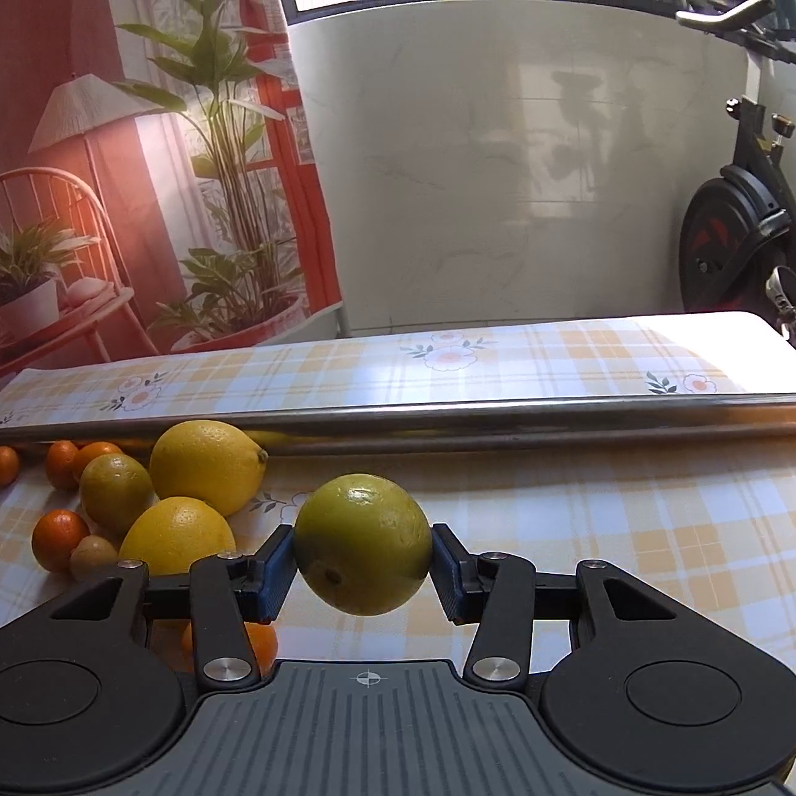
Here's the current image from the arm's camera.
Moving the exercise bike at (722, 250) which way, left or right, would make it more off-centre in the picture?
Right.
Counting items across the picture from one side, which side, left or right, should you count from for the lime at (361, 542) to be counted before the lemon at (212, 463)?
Right.
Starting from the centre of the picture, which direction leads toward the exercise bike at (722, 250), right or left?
Right.
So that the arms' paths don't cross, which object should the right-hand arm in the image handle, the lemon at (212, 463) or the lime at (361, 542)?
The lime.
